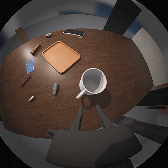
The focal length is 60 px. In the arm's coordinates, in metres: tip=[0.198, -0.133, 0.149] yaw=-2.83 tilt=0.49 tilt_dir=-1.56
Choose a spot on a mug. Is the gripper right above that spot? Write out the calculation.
Mug: pixel (92, 82)
Going straight down, the gripper lands at: (81, 102)
Gap right in the image ≈ 0.051 m
Gap up in the image ≈ 0.086 m
Image right, in the arm's axes = (cos(yaw), sin(yaw)) = (cos(-2.83), sin(-2.83)) = (-0.952, -0.307)
Image up, in the arm's axes = (-sin(yaw), cos(yaw)) = (0.307, -0.952)
Move = gap right * image right + gap up * image up = 0.051 * (-0.952, -0.307) + 0.086 * (0.307, -0.952) = (-0.022, -0.098) m
Target = tip + move = (0.198, -0.133) + (-0.022, -0.098) = (0.176, -0.231) m
Length of the move = sqrt((-0.022)^2 + (-0.098)^2) = 0.100 m
Lined up (within 0.02 m)? 0.100 >= 0.02, so no
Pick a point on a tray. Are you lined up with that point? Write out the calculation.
Tray: pixel (60, 56)
Going straight down, the gripper lands at: (81, 102)
Gap right in the image ≈ -0.104 m
Gap up in the image ≈ 0.223 m
Image right, in the arm's axes = (cos(yaw), sin(yaw)) = (cos(-2.83), sin(-2.83)) = (-0.952, -0.307)
Image up, in the arm's axes = (-sin(yaw), cos(yaw)) = (0.307, -0.952)
Move = gap right * image right + gap up * image up = -0.104 * (-0.952, -0.307) + 0.223 * (0.307, -0.952) = (0.167, -0.180) m
Target = tip + move = (0.198, -0.133) + (0.167, -0.180) = (0.365, -0.313) m
Length of the move = sqrt(0.167^2 + (-0.180)^2) = 0.246 m
Lined up (within 0.02 m)? 0.246 >= 0.02, so no
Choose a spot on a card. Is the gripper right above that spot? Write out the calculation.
Card: pixel (29, 66)
Going straight down, the gripper lands at: (81, 102)
Gap right in the image ≈ -0.293 m
Gap up in the image ≈ 0.179 m
Image right, in the arm's axes = (cos(yaw), sin(yaw)) = (cos(-2.83), sin(-2.83)) = (-0.952, -0.307)
Image up, in the arm's axes = (-sin(yaw), cos(yaw)) = (0.307, -0.952)
Move = gap right * image right + gap up * image up = -0.293 * (-0.952, -0.307) + 0.179 * (0.307, -0.952) = (0.334, -0.080) m
Target = tip + move = (0.198, -0.133) + (0.334, -0.080) = (0.532, -0.213) m
Length of the move = sqrt(0.334^2 + (-0.080)^2) = 0.343 m
Lined up (within 0.02 m)? 0.343 >= 0.02, so no
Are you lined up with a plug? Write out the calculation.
Plug: pixel (55, 88)
Going straight down, the gripper lands at: (81, 102)
Gap right in the image ≈ -0.109 m
Gap up in the image ≈ 0.056 m
Image right, in the arm's axes = (cos(yaw), sin(yaw)) = (cos(-2.83), sin(-2.83)) = (-0.952, -0.307)
Image up, in the arm's axes = (-sin(yaw), cos(yaw)) = (0.307, -0.952)
Move = gap right * image right + gap up * image up = -0.109 * (-0.952, -0.307) + 0.056 * (0.307, -0.952) = (0.121, -0.020) m
Target = tip + move = (0.198, -0.133) + (0.121, -0.020) = (0.319, -0.153) m
Length of the move = sqrt(0.121^2 + (-0.020)^2) = 0.123 m
Lined up (within 0.02 m)? 0.123 >= 0.02, so no
